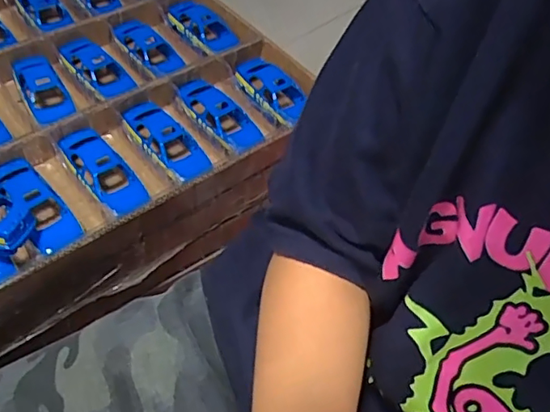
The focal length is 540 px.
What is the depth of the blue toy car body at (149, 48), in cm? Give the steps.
Endpoints: (120, 23), (175, 71)
True size ≈ 9.6 cm
Size in pixels = √((175 − 120)² + (71 − 23)²) = 73 px
Distance = focal length × true size ÷ size in pixels = 540 × 9.6 ÷ 73 = 71.0 cm
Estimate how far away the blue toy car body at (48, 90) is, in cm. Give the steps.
Endpoints: (24, 57), (59, 120)
True size ≈ 8.5 cm
Size in pixels = √((59 − 24)² + (120 − 57)²) = 72 px
Distance = focal length × true size ÷ size in pixels = 540 × 8.5 ÷ 72 = 63.8 cm
